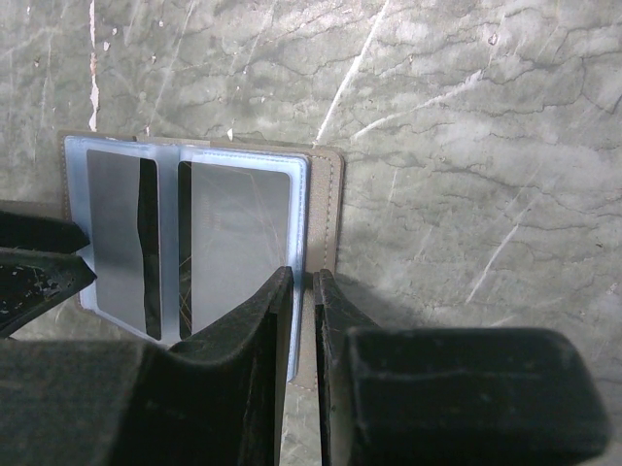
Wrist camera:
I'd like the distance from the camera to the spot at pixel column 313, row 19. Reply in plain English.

Relative to the camera, the spot at pixel column 313, row 19 sits at a depth of 13.7 cm.

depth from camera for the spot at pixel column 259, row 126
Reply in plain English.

Relative to the camera, the spot at pixel column 259, row 126 sits at a depth of 15.4 cm.

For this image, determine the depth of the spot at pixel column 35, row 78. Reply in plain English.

The camera is separated from the spot at pixel column 35, row 78 by 20.4 cm.

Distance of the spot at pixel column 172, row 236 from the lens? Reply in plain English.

The distance from the camera to the spot at pixel column 172, row 236 comes out to 17.2 cm.

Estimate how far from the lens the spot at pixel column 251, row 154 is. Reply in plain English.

The spot at pixel column 251, row 154 appears at a camera distance of 15.1 cm.

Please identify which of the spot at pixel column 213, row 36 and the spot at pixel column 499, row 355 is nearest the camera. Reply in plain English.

When the spot at pixel column 213, row 36 and the spot at pixel column 499, row 355 are compared by distance to the camera, the closer is the spot at pixel column 499, row 355.

